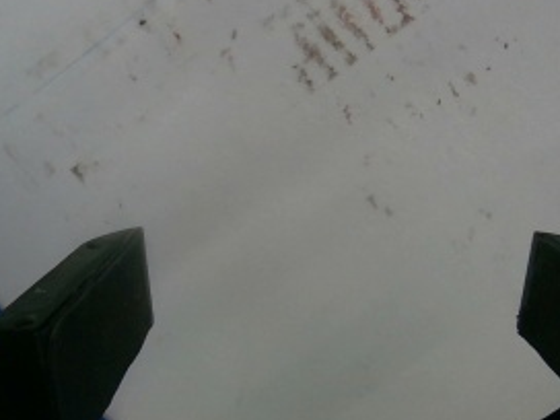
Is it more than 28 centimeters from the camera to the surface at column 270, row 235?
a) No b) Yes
a
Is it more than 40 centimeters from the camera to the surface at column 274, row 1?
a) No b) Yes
a
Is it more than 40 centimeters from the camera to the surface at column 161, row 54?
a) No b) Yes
a
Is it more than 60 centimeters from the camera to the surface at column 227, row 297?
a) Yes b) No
b
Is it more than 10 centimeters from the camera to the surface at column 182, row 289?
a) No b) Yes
b
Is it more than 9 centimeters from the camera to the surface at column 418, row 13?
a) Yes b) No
a
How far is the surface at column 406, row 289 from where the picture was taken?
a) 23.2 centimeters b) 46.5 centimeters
a
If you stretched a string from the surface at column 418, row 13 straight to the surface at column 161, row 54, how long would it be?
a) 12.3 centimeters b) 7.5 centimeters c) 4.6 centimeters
a
